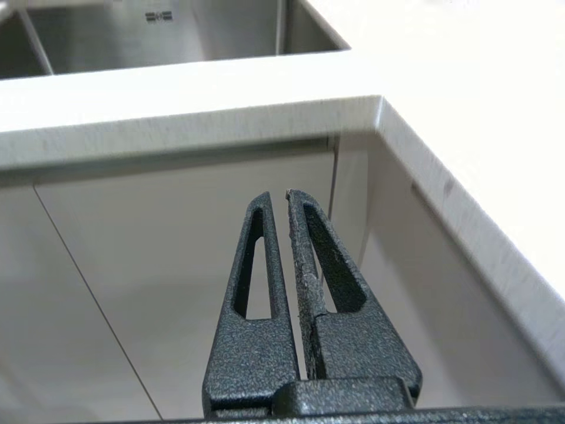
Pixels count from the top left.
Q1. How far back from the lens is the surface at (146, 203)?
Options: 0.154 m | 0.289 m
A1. 0.289 m

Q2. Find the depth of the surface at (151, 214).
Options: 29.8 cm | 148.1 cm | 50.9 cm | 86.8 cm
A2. 29.8 cm

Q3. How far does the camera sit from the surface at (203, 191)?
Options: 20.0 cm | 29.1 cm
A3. 29.1 cm

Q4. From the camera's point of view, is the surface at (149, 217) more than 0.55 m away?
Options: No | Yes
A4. No

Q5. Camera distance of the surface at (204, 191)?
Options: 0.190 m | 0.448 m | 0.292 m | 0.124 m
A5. 0.292 m

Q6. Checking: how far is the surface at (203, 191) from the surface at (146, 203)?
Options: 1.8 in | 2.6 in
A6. 1.8 in

